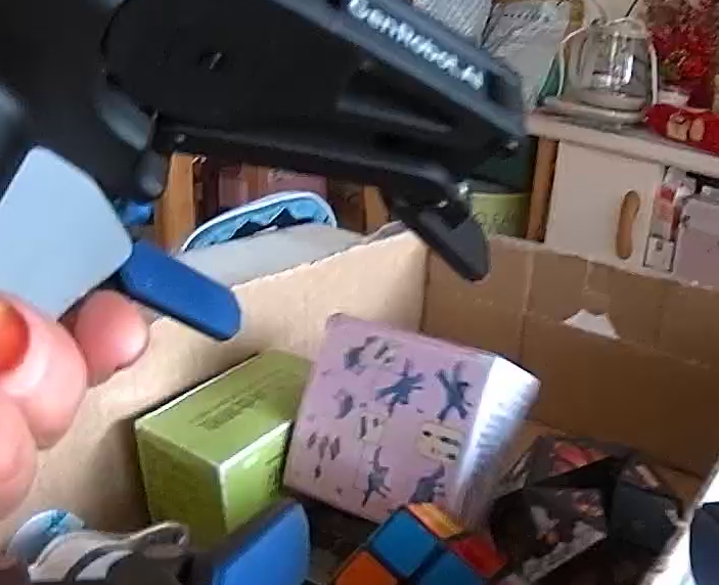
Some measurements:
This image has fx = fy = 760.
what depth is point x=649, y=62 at Close to 56.4 in.
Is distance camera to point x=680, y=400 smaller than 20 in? yes
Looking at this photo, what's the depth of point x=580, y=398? 14.4 in from the camera.
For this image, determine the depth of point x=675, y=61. Roughly 57.0 in from the viewpoint.
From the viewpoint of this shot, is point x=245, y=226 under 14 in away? no
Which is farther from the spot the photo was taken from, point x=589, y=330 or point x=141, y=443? Point x=589, y=330 is further.
